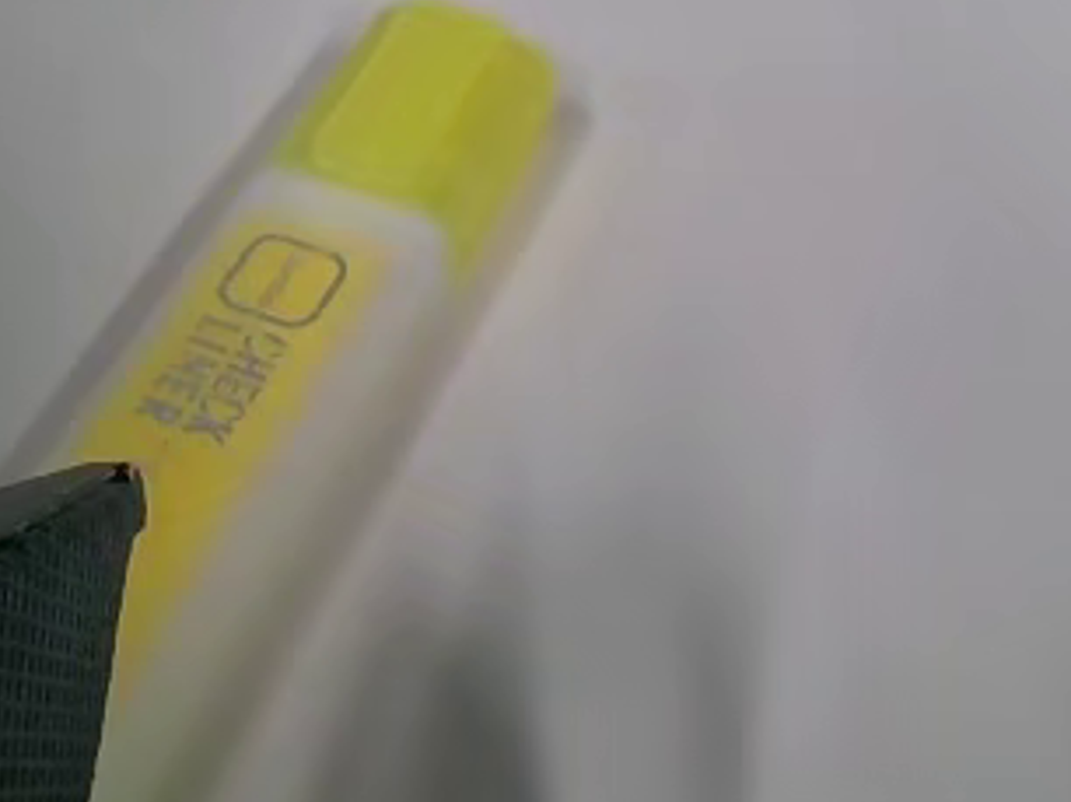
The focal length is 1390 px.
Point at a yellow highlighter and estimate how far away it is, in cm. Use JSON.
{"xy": [257, 401], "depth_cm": 15.7}
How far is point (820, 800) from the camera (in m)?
0.15
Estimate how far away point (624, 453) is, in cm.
17.9
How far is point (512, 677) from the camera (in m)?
0.16
